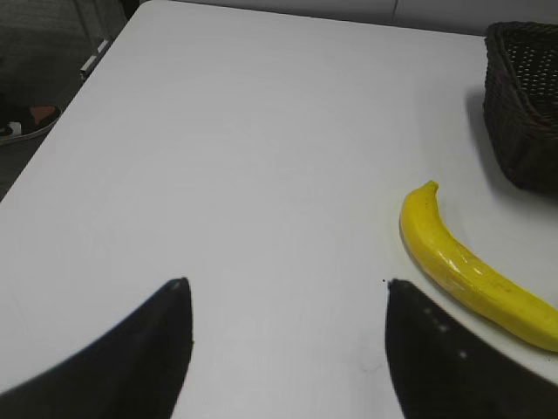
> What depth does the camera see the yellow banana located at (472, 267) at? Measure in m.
0.360 m.
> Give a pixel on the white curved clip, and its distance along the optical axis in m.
Not found.
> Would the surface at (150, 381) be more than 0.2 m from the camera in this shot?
No.
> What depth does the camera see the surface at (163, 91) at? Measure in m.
0.547 m.
